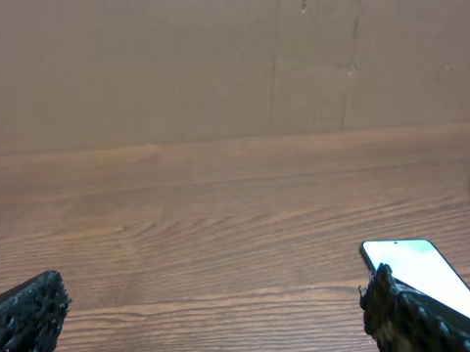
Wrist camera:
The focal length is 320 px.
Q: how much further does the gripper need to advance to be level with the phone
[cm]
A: 17.8 centimeters
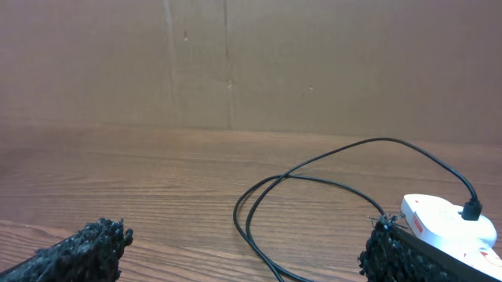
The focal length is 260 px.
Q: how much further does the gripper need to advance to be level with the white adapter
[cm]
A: 12.1 centimeters
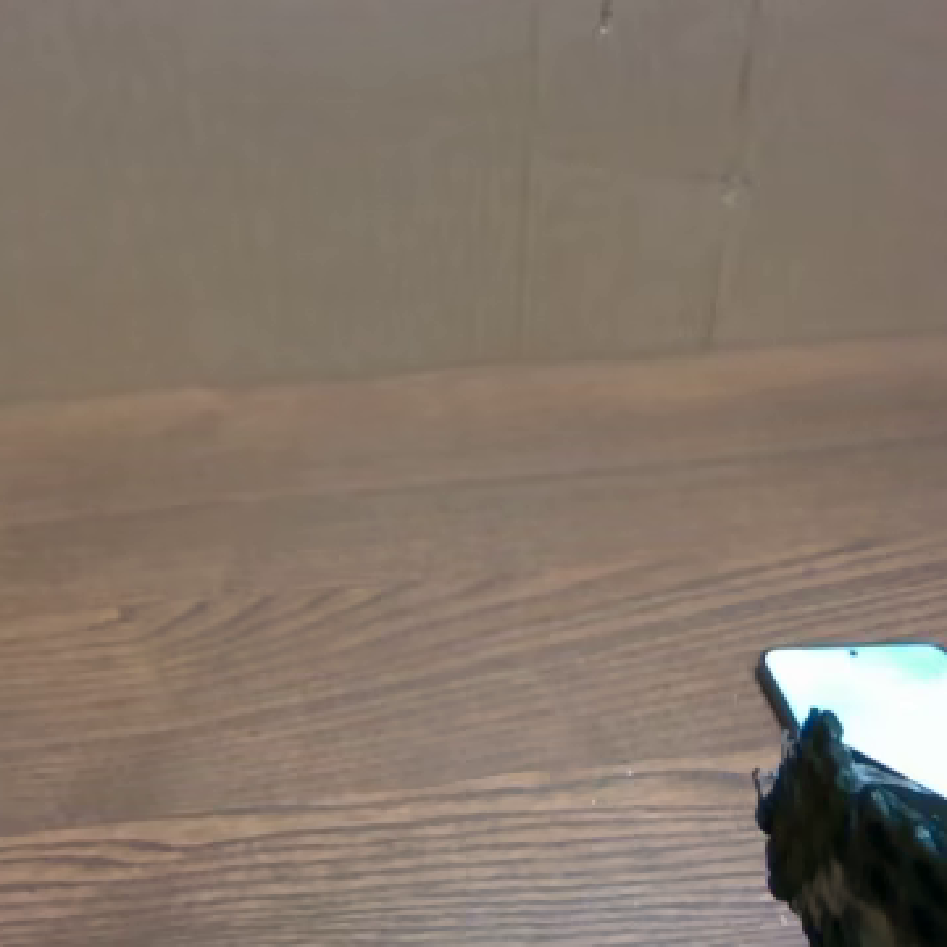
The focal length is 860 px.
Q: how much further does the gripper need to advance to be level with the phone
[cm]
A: 16.6 centimeters
